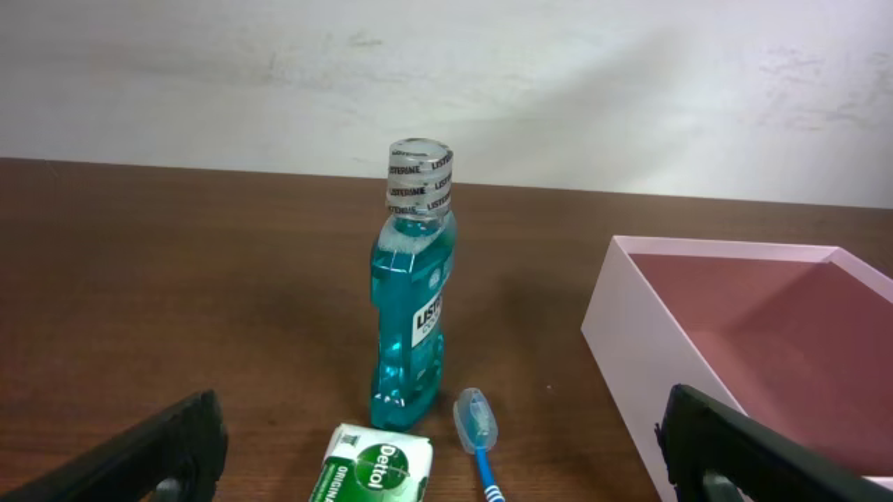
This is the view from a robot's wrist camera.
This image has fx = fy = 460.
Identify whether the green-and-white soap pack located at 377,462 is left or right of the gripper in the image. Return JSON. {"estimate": "left"}
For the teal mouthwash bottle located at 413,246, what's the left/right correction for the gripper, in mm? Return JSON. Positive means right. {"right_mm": -16}
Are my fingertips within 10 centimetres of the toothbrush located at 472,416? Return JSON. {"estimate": false}
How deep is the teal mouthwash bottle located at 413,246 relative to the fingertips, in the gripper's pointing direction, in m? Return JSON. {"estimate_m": 0.130}
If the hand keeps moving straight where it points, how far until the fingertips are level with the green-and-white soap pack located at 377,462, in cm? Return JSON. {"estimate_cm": 8.9}
